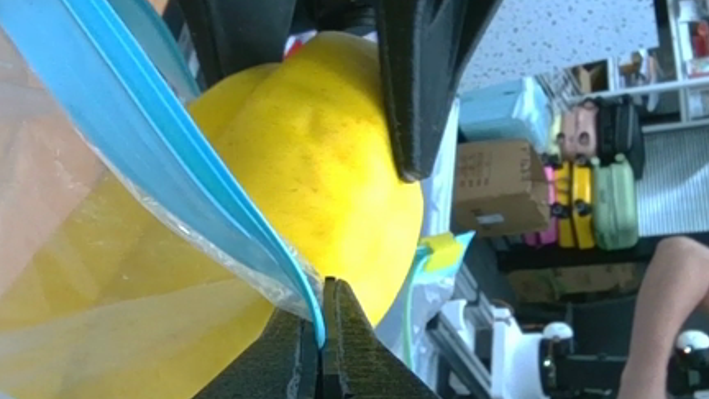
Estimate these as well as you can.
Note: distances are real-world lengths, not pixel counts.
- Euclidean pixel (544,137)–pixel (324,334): 3.91 m.
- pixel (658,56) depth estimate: 4.18 m.
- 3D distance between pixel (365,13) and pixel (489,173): 3.22 m.
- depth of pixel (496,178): 3.69 m.
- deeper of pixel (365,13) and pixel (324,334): Pixel (365,13).
